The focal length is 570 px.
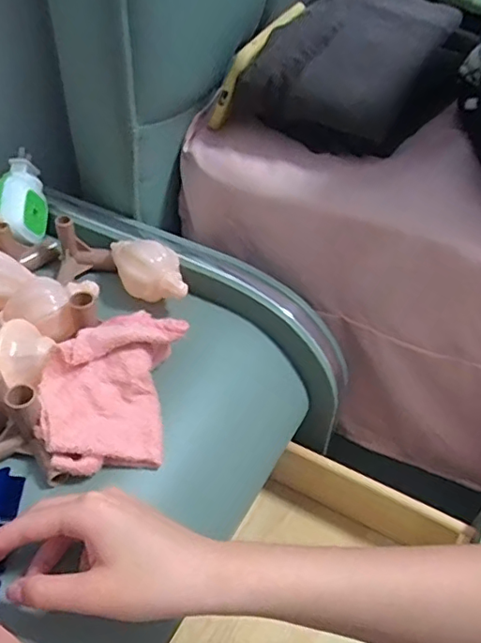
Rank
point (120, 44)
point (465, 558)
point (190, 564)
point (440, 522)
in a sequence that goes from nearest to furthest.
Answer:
1. point (190, 564)
2. point (465, 558)
3. point (120, 44)
4. point (440, 522)

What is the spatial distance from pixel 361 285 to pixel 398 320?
0.151 ft

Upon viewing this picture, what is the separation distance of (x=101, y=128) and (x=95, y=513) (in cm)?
36.0

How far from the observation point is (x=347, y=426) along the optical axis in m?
0.605

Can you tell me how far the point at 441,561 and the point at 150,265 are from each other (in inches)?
11.99

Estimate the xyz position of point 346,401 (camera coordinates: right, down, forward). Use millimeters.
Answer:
(111, 84, 587)

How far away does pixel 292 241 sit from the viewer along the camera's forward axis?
0.512m

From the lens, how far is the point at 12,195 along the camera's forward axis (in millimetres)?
515

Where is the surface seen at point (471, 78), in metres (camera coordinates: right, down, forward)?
(0.221, -0.232, 0.552)

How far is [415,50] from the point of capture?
1.664 ft

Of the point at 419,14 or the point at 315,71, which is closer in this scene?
the point at 315,71

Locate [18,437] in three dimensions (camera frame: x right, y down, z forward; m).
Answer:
(-0.150, 0.079, 0.380)

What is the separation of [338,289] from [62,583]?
1.109 ft

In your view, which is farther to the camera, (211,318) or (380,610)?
(211,318)

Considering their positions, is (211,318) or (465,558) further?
(211,318)

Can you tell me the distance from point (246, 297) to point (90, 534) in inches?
10.04

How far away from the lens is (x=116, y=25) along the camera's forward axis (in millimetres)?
444

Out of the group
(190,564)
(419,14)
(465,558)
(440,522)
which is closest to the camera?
(190,564)

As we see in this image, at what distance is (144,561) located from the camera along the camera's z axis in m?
0.288

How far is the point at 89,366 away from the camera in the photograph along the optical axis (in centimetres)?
40.6

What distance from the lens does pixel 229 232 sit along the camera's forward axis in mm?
551

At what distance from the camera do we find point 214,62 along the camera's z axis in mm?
598

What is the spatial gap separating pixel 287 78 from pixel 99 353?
0.272 metres
